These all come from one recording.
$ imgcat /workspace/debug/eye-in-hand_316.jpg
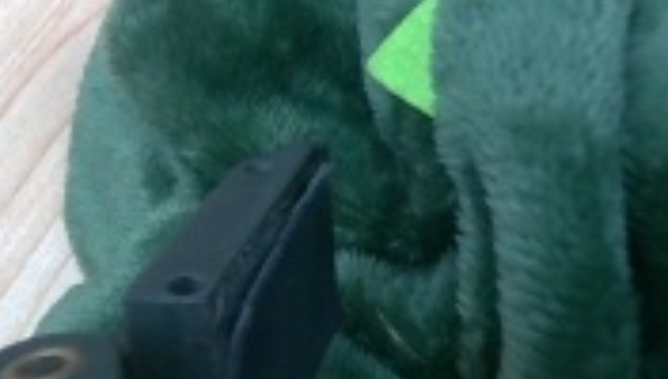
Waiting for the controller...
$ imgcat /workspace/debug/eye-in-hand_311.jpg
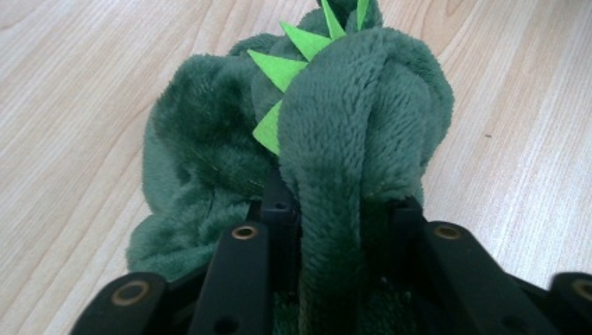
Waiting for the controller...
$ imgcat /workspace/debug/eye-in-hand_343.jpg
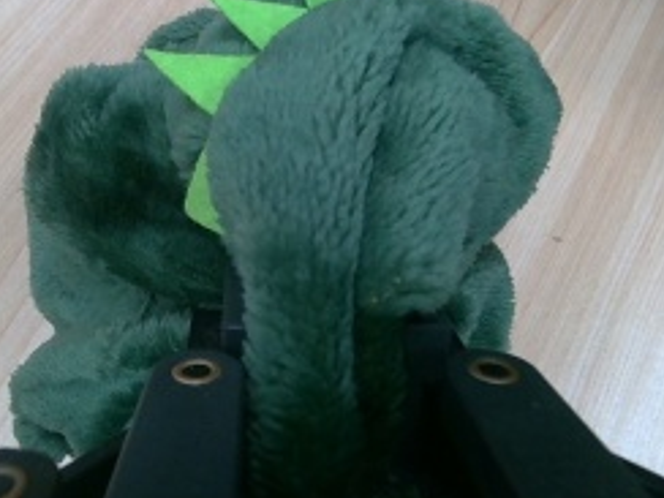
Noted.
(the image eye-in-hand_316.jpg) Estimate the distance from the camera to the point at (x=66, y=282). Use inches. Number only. 7.3
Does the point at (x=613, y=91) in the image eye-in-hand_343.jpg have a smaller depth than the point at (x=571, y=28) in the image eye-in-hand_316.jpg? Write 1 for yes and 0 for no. 0
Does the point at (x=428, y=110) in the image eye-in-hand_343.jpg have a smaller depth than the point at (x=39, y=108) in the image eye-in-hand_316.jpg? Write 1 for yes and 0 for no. 1
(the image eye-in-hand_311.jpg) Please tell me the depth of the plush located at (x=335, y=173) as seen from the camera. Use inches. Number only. 2.9
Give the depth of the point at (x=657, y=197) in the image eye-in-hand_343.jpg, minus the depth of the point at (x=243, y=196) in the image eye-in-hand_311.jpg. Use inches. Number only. 5.2
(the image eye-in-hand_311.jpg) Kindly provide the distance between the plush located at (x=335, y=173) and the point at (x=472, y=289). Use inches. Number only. 1.4
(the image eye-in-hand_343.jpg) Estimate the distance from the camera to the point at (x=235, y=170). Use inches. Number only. 3.0
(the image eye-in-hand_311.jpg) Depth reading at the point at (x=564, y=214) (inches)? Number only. 6.2
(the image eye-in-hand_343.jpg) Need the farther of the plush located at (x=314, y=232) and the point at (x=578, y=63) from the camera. point at (x=578, y=63)
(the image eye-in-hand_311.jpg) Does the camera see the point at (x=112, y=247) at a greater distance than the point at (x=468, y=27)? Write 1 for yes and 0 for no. 0
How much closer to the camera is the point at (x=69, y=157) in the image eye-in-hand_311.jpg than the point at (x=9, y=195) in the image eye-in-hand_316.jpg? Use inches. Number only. 1.2
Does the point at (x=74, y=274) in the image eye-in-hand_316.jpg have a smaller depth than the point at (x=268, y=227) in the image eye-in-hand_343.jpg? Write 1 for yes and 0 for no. 0
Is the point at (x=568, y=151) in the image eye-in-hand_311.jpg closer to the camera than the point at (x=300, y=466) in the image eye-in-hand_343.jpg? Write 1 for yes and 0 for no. 0
